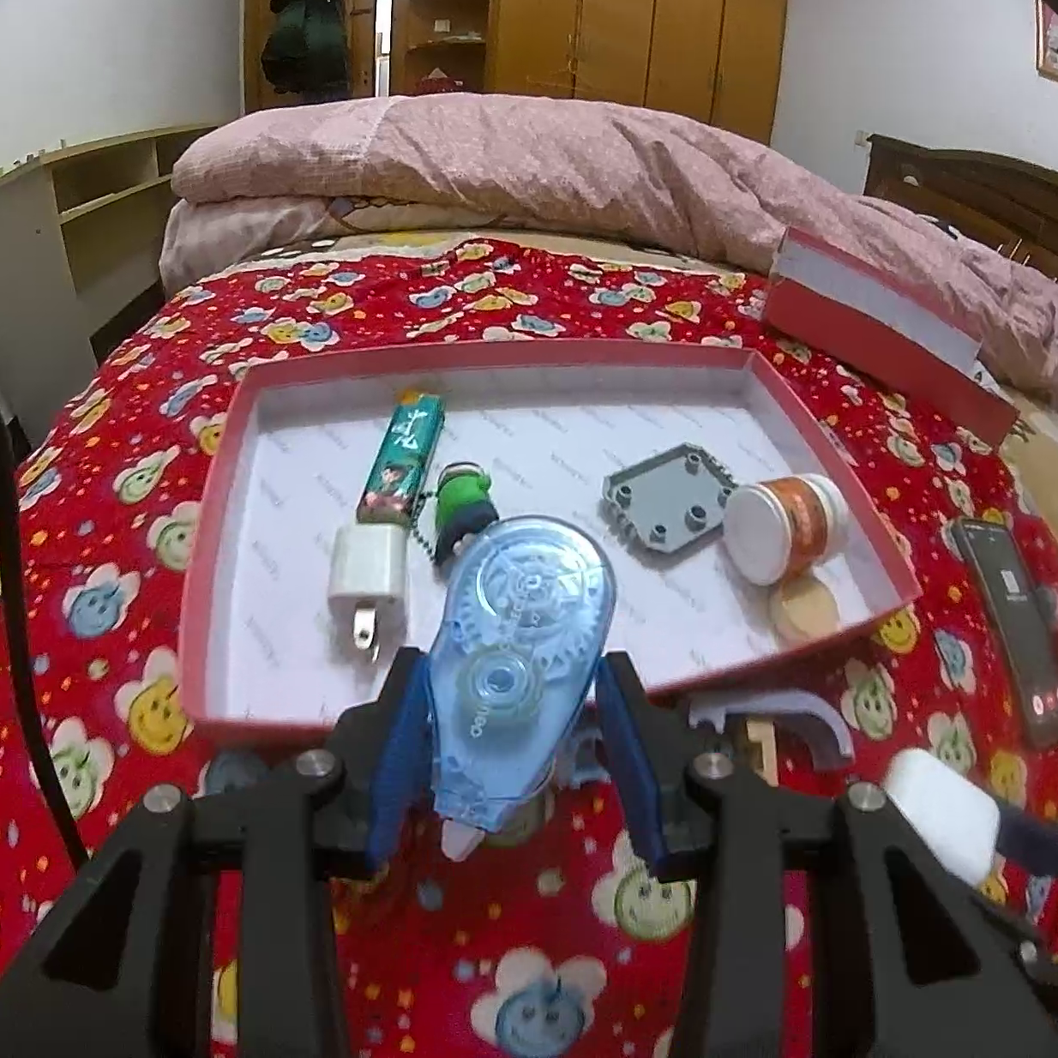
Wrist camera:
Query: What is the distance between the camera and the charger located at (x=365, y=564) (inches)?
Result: Close to 6.6 inches.
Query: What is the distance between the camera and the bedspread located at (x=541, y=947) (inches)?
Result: Close to 4.7 inches.
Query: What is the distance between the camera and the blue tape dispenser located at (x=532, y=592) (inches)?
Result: Close to 4.9 inches.
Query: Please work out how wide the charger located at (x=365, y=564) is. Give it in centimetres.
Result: I'd say 2.5 centimetres.
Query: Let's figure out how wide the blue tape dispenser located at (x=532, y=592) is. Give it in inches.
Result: Approximately 1.4 inches.
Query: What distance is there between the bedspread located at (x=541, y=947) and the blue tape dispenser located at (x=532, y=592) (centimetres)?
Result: Looks like 11.0 centimetres.
